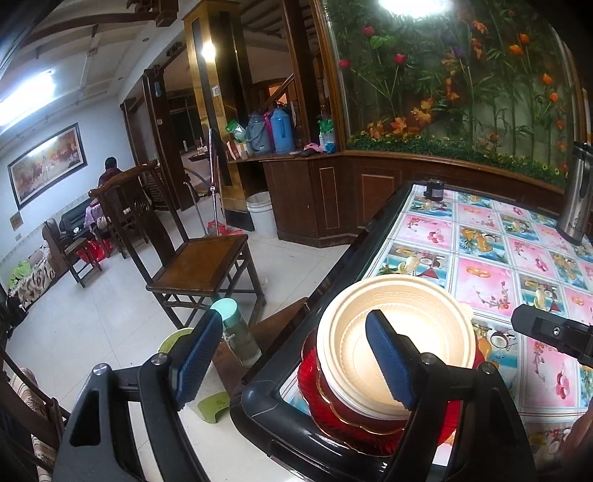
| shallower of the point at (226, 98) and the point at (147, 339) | The point at (147, 339) |
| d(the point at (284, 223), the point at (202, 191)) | 2.59 metres |
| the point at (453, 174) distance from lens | 1.05 metres |
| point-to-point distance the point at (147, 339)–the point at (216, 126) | 1.85 metres |
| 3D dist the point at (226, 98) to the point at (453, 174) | 1.87 metres |
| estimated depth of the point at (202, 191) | 3.75 metres |
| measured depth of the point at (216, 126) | 1.81 metres |
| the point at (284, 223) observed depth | 1.86 metres |
